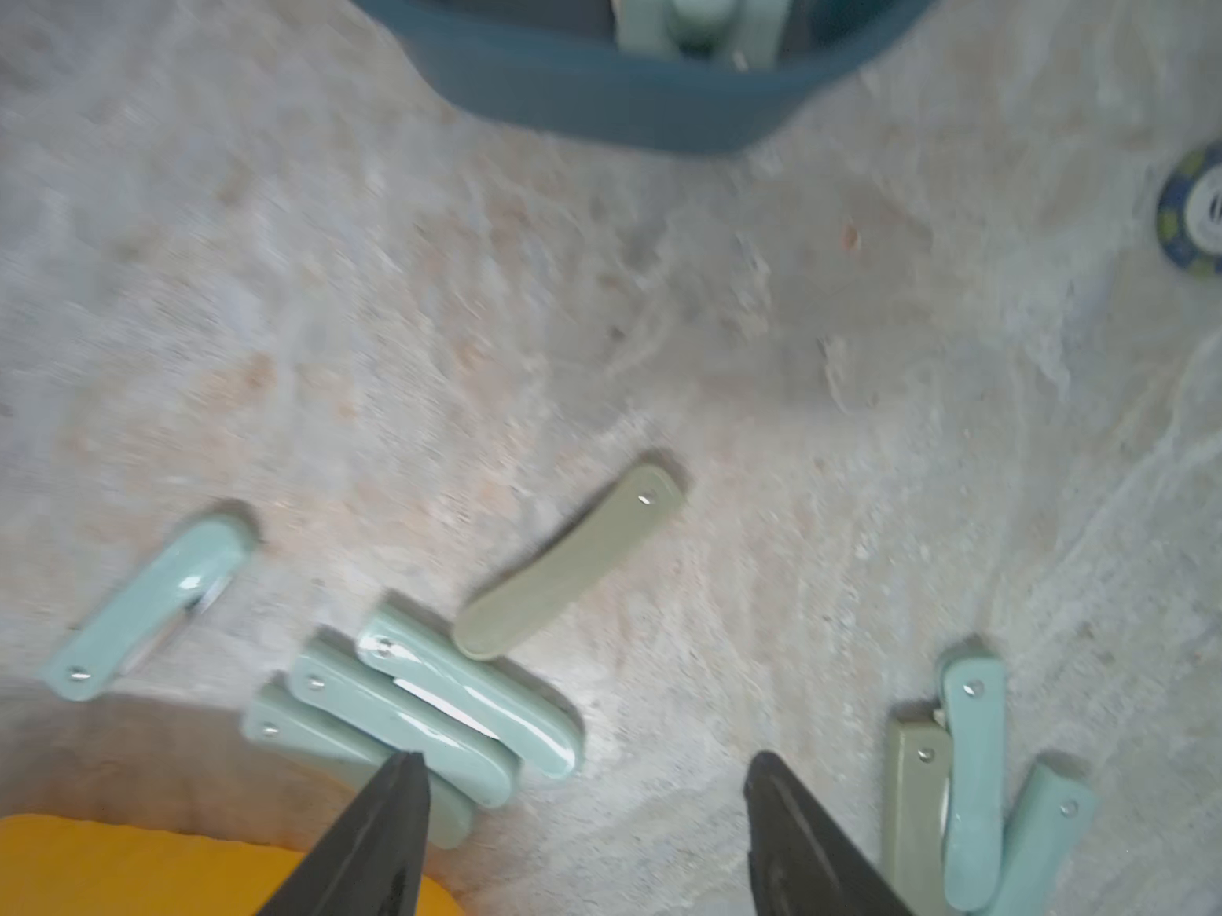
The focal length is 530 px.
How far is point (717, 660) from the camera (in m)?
0.213
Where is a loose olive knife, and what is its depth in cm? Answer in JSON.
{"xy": [570, 566], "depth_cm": 20.9}
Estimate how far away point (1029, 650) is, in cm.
20.9
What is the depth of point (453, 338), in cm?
20.5
